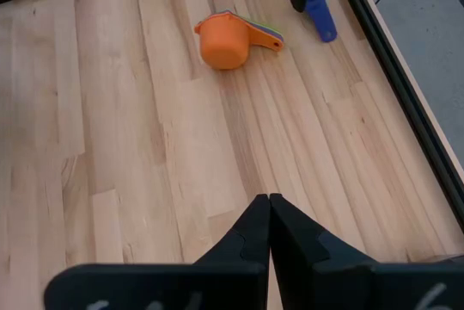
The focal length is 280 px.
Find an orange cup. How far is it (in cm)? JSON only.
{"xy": [228, 34], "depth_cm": 42.9}
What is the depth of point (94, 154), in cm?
47.5
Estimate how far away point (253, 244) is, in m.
0.07
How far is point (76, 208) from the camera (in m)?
0.45
